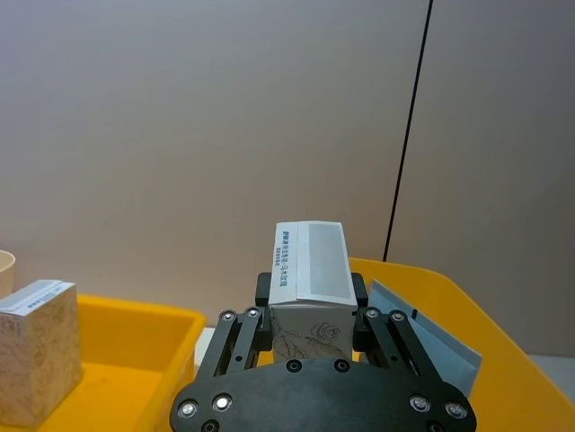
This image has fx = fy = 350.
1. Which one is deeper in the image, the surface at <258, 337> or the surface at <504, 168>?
the surface at <504, 168>
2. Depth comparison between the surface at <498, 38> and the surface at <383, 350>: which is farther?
the surface at <498, 38>
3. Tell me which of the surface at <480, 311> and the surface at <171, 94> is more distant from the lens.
the surface at <171, 94>
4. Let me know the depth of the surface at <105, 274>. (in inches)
17.7 in
